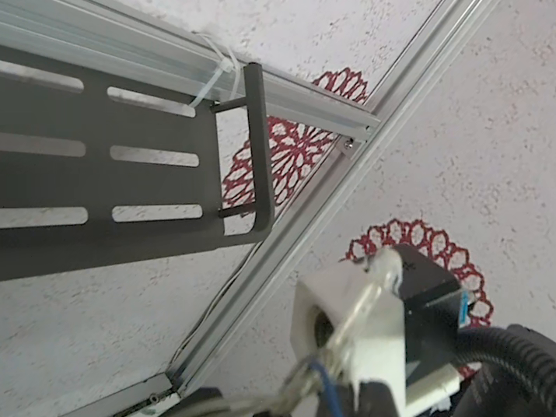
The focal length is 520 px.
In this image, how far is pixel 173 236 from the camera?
338mm

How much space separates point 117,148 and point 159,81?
0.049 meters

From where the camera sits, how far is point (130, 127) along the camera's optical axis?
1.067 feet

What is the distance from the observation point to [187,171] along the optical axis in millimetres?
360

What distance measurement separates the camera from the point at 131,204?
32.0cm

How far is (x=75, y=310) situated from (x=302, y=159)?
0.263 metres

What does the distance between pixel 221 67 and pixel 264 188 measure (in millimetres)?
84

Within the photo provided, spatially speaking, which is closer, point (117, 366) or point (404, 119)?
point (404, 119)

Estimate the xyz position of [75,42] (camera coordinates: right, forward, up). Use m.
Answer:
(-0.103, 0.282, 0.082)

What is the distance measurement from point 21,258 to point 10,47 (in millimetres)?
92

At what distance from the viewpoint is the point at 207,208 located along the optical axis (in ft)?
1.220

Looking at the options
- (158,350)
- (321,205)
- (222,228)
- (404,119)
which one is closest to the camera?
(222,228)

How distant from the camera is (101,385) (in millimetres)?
688

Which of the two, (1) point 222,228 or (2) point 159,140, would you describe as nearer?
(2) point 159,140

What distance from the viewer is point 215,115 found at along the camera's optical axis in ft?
1.272

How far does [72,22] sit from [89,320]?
0.362 metres

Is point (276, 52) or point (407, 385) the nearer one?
point (407, 385)

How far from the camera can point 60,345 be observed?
0.572 metres

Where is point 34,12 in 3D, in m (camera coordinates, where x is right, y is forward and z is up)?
(-0.113, 0.258, 0.088)

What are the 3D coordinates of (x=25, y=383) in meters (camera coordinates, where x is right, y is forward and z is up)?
(-0.230, 0.576, -0.147)

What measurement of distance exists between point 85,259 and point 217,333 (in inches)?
18.72

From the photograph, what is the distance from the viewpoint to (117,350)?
2.157ft

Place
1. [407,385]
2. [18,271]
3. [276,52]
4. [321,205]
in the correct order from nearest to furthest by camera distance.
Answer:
1. [407,385]
2. [18,271]
3. [276,52]
4. [321,205]
